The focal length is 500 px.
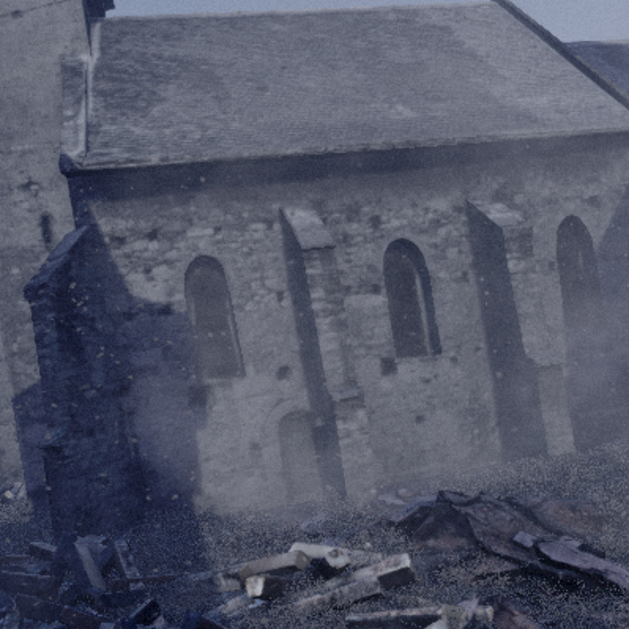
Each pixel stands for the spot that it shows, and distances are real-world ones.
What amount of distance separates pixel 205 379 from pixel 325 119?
6483 mm

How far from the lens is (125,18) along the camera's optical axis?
1516cm

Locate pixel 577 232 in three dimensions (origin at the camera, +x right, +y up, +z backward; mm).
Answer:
(6282, 1842, -13236)

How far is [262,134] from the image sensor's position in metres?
11.5

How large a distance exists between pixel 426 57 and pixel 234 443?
11611mm

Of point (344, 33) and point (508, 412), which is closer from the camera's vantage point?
point (508, 412)

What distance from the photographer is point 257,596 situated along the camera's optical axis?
16.3 feet

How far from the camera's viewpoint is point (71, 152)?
996 centimetres

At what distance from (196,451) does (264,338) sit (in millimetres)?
2741

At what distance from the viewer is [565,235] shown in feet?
43.3

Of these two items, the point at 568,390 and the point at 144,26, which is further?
the point at 144,26

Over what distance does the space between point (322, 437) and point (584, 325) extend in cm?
728

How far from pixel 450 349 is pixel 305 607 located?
25.6ft

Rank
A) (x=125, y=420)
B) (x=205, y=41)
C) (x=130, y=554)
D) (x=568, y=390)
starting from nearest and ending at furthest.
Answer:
(x=130, y=554) < (x=125, y=420) < (x=568, y=390) < (x=205, y=41)

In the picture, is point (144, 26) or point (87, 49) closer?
point (87, 49)

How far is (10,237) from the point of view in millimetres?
11824

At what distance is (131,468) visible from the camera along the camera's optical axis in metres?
9.40

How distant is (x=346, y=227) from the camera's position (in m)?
11.4

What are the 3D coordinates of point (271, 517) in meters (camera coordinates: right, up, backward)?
(-0.76, -3.63, -8.50)

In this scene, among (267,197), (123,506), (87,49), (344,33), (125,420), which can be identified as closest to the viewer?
(123,506)

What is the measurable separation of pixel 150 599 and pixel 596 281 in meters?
12.1

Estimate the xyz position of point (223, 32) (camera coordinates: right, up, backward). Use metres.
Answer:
(-2.61, 7.62, -15.07)

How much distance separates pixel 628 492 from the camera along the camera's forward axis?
750 cm
